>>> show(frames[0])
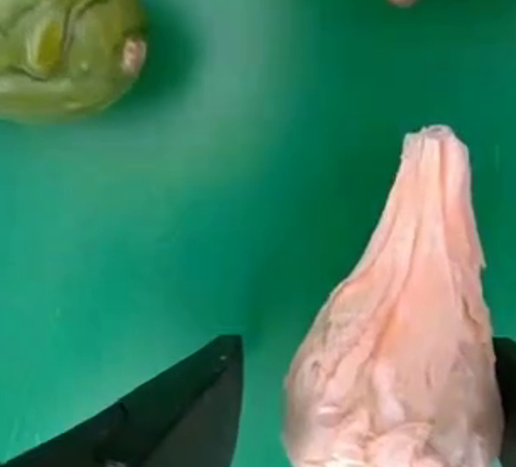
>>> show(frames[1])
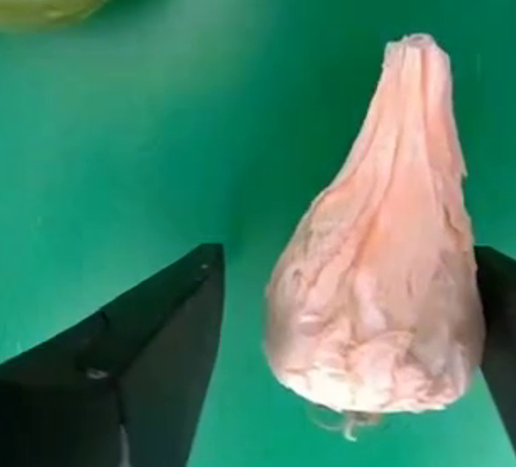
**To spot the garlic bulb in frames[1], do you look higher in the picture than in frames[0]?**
Yes

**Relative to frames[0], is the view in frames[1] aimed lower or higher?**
Lower

